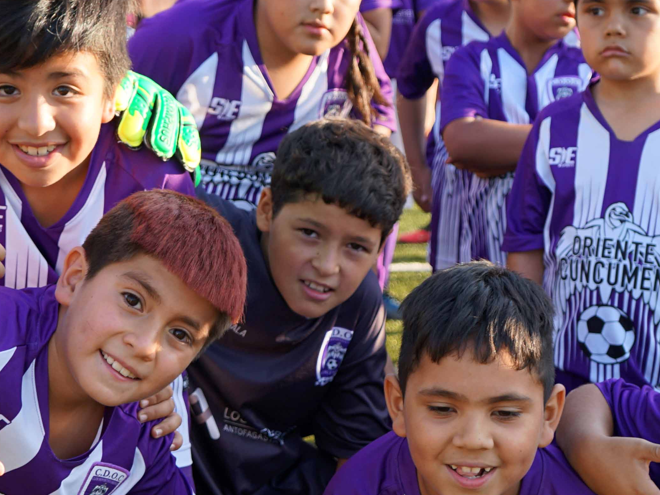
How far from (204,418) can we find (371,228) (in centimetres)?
61

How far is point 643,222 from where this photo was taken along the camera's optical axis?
9.84 ft

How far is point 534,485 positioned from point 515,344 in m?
0.25

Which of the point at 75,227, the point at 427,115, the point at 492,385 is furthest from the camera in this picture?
the point at 427,115

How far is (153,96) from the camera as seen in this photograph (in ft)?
9.32

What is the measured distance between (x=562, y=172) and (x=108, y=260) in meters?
1.19

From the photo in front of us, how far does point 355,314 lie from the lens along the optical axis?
3.02 metres

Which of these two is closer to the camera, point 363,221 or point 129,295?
point 129,295

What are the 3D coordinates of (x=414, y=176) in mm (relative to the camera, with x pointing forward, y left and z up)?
(4883, -295, 247)

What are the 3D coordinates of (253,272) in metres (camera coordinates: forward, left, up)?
(2.95, 0.16, -0.05)

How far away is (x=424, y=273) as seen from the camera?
24.9 ft

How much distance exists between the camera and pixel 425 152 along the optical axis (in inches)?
197

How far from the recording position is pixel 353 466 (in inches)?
94.7

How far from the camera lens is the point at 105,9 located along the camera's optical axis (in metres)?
2.67

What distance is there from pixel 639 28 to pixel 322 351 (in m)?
0.98

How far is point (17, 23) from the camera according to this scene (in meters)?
2.53

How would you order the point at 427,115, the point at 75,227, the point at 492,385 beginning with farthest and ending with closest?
the point at 427,115
the point at 75,227
the point at 492,385

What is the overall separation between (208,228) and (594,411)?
737mm

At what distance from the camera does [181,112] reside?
9.62 ft

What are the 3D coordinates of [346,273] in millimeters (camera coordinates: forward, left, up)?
(2875, -35, -53)

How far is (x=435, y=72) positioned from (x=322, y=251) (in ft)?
6.66

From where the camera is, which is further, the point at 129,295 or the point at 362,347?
the point at 362,347

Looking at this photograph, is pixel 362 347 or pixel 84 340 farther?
pixel 362 347
